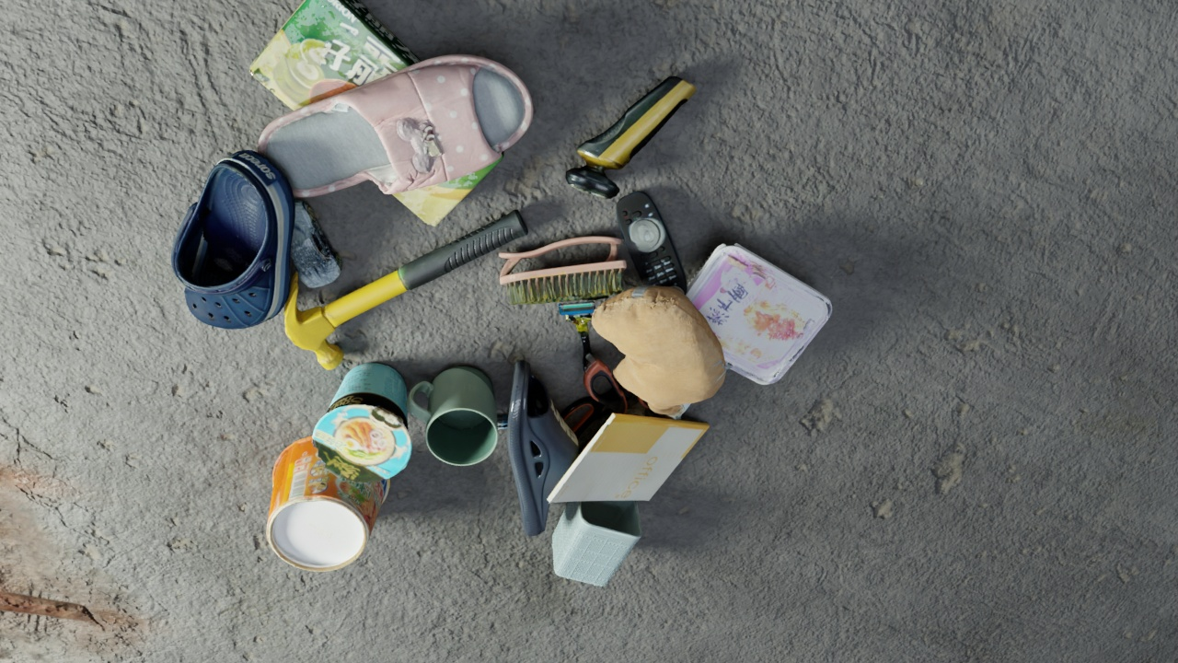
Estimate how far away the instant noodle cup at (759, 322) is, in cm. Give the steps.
Edges: (694, 277), (804, 350)
True span ~ 15.9 cm
Span in pixels = sqrt((804 - 694)**2 + (350 - 277)**2) = 132 px
Focal length ~ 840 px
Distance = focal length * true span / span in pixels = 840 * 15.9 / 132 = 101.2 cm
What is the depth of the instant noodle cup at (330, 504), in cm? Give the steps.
Edges: (316, 448), (273, 552)
True span ~ 14.2 cm
Span in pixels = sqrt((316 - 273)**2 + (552 - 448)**2) = 113 px
Distance = focal length * true span / span in pixels = 840 * 14.2 / 113 = 105.6 cm
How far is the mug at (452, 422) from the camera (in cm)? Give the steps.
Edges: (455, 366), (455, 466)
True span ~ 12.0 cm
Span in pixels = 466 - 366 = 100 px
Distance = focal length * true span / span in pixels = 840 * 12.0 / 100 = 100.8 cm
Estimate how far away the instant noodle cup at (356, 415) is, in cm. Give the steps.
Edges: (363, 363), (363, 482)
True span ~ 14.1 cm
Span in pixels = 482 - 363 = 119 px
Distance = focal length * true span / span in pixels = 840 * 14.1 / 119 = 99.5 cm
